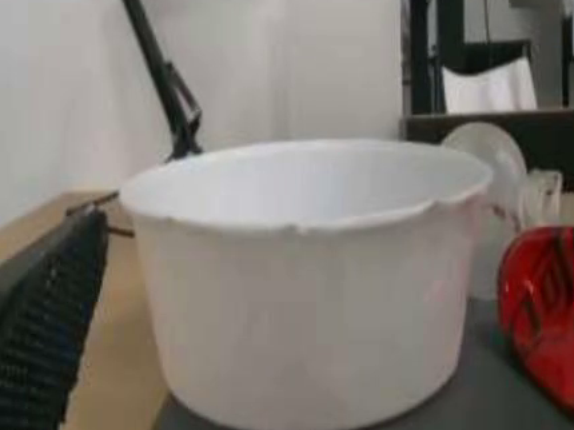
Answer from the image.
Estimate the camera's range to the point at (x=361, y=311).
31.2 cm.
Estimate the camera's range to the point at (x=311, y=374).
31.9 cm.
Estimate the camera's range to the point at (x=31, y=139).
94.5 cm.
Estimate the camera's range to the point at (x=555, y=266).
39.0 cm.
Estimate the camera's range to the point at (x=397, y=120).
84.7 cm.
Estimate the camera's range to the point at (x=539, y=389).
35.7 cm.
